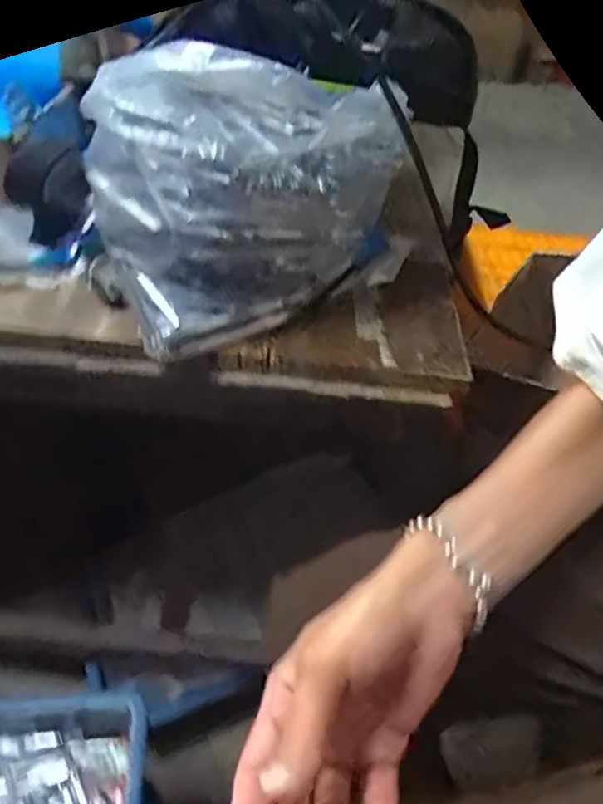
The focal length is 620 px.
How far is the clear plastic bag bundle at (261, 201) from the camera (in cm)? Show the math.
Endpoints: (84, 156), (405, 156)
Real size ~ 22.1 cm
Size in the image = 405 - 84 = 321 px
Depth = focal length * real size / size in the image = 620 * 22.1 / 321 = 42.7 cm
